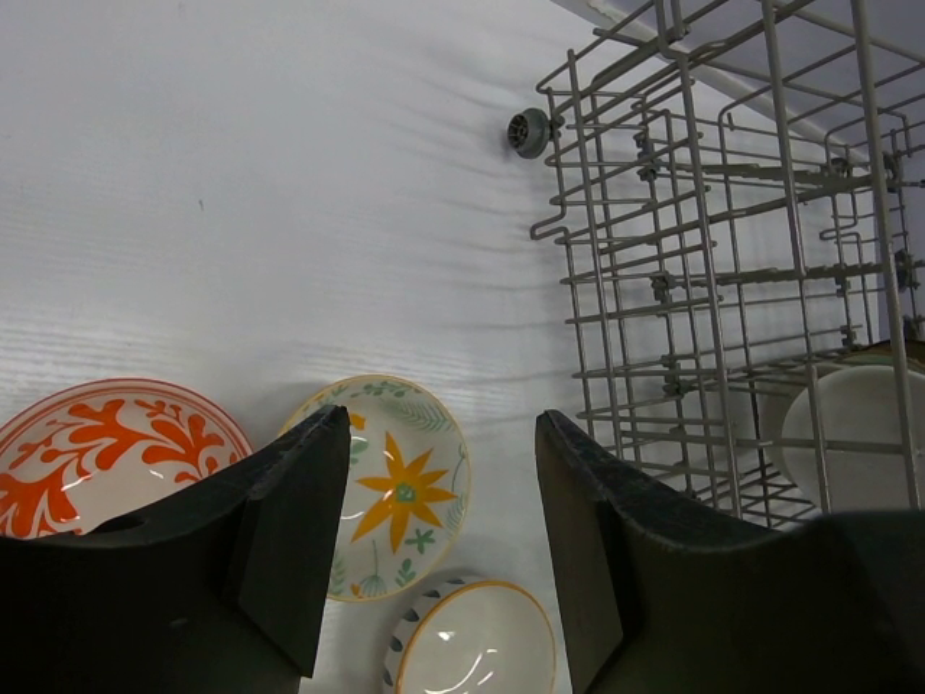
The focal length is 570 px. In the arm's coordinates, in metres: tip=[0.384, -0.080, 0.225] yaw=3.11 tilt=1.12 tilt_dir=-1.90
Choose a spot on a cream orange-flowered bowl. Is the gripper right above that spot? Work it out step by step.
Cream orange-flowered bowl: at (101, 448)
Going straight down, the gripper lands at: (270, 431)
Gap right in the image ≈ -0.083 m
Gap up in the image ≈ -0.010 m
Image right, in the arm's axes = (cos(yaw), sin(yaw)) = (cos(3.11), sin(3.11)) = (-1.000, 0.032)
Image up, in the arm's axes = (-sin(yaw), cos(yaw)) = (-0.032, -1.000)
Move = gap right × image right + gap up × image up = -0.083 × (-1.000, 0.032) + (-0.010) × (-0.032, -1.000) = (0.083, 0.007) m
Target = tip + move = (0.384, -0.080) + (0.083, 0.007) = (0.467, -0.073) m
Length of the move = √(0.083² + 0.007²) = 0.083 m
Lined up (within 0.02 m)? 0.083 ≥ 0.02, so no
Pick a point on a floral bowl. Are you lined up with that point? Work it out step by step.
Floral bowl: at (406, 498)
Going straight down, the gripper lands at: (270, 431)
Gap right in the image ≈ 0.082 m
Gap up in the image ≈ -0.041 m
Image right, in the arm's axes = (cos(yaw), sin(yaw)) = (cos(3.11), sin(3.11)) = (-1.000, 0.032)
Image up, in the arm's axes = (-sin(yaw), cos(yaw)) = (-0.032, -1.000)
Move = gap right × image right + gap up × image up = 0.082 × (-1.000, 0.032) + (-0.041) × (-0.032, -1.000) = (-0.081, 0.044) m
Target = tip + move = (0.384, -0.080) + (-0.081, 0.044) = (0.303, -0.036) m
Length of the move = √((-0.081)² + 0.044²) = 0.092 m
Lined up (within 0.02 m)? 0.092 ≥ 0.02, so no
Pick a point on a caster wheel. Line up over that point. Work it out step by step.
Caster wheel: at (528, 129)
Going straight down, the gripper lands at: (270, 431)
Gap right in the image ≈ 0.164 m
Gap up in the image ≈ 0.218 m
Image right, in the arm's axes = (cos(yaw), sin(yaw)) = (cos(3.11), sin(3.11)) = (-1.000, 0.032)
Image up, in the arm's axes = (-sin(yaw), cos(yaw)) = (-0.032, -1.000)
Move = gap right × image right + gap up × image up = 0.164 × (-1.000, 0.032) + 0.218 × (-0.032, -1.000) = (-0.171, -0.213) m
Target = tip + move = (0.384, -0.080) + (-0.171, -0.213) = (0.213, -0.293) m
Length of the move = √((-0.171)² + (-0.213)²) = 0.273 m
Lined up already (within 0.02 m)? 0.273 ≥ 0.02, so no
